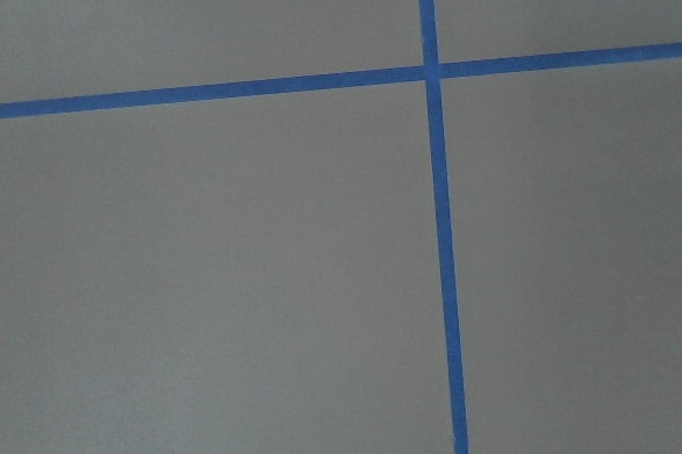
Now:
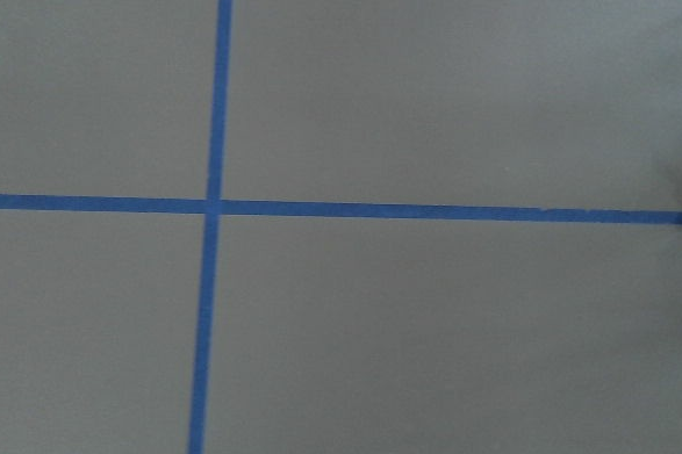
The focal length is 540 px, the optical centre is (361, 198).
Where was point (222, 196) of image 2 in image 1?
[441, 60]
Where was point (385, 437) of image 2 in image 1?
[630, 286]
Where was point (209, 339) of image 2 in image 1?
[445, 206]
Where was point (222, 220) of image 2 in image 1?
[445, 84]
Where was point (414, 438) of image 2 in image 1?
[659, 285]
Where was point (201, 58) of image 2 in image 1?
out of view
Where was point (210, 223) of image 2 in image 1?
[433, 89]
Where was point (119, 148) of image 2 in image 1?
[329, 21]
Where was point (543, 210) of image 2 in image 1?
out of view
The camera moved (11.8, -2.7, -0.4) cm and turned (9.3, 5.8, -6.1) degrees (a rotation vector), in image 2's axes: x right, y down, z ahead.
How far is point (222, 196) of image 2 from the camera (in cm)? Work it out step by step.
Same point in image 1: (441, 60)
Lens distortion: small
Without the rotation = (441, 60) rotated by (-9.3, -5.8, 6.1) degrees = (393, 157)
Disparity in x = 393 - 222 = 171 px
Pixels from centre = 393 - 361 = 32 px
Depth = (focal length * move right - pixels from centre * move ahead) / disparity = (540 * 11.8 - 32 * (-0.4)) / 171 = (6372 - (-12.8)) / 171 = 6384.8 / 171 = 37.3 cm
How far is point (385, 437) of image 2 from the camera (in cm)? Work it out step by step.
Same point in image 1: (630, 286)
Lens distortion: small
Without the rotation = (630, 286) rotated by (-9.3, -5.8, 6.1) degrees = (560, 399)
Disparity in x = 560 - 385 = 175 px
Pixels from centre = 560 - 361 = 199 px
Depth = (focal length * move right - pixels from centre * move ahead) / disparity = (540 * 11.8 - 199 * (-0.4)) / 175 = (6372 - (-79.6)) / 175 = 6451.6 / 175 = 36.9 cm
